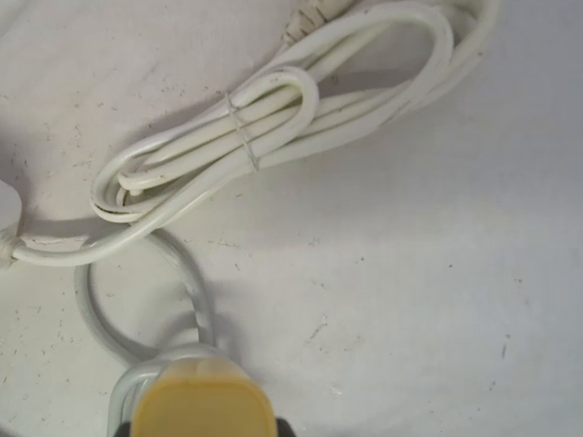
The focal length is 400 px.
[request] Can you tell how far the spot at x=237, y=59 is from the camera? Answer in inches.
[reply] 7.7
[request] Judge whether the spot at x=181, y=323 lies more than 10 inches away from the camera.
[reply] No
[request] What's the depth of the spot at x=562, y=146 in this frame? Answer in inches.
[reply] 7.5
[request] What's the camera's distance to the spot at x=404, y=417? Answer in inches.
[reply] 7.5
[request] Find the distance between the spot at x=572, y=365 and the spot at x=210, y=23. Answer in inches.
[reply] 8.3
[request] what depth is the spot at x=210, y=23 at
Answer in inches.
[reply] 7.7
